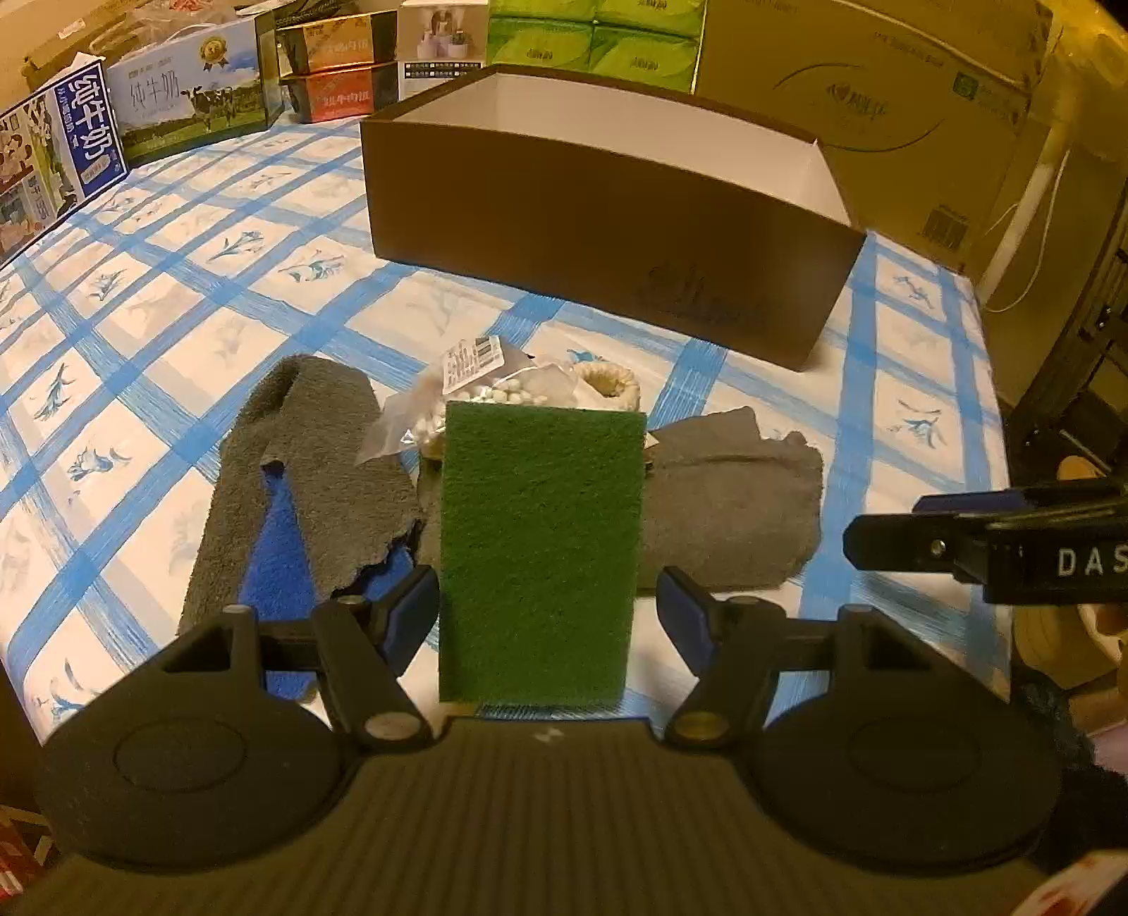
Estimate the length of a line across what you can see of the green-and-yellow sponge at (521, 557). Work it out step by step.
Actual span ≈ 5.6 cm
Endpoints: (440, 554), (640, 563)
Span in the image = √((640 - 440)² + (563 - 554)²) = 200 px
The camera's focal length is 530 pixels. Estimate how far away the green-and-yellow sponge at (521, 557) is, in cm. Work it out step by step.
Depth = focal length × actual span / span in the image = 530 × 5.6 / 200 = 14.8 cm
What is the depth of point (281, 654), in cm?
8.5
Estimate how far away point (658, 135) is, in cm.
45.8
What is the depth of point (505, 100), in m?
0.477
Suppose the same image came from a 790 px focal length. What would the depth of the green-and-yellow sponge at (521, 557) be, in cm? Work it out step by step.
Depth = focal length × actual span / span in the image = 790 × 5.6 / 200 = 22.1 cm
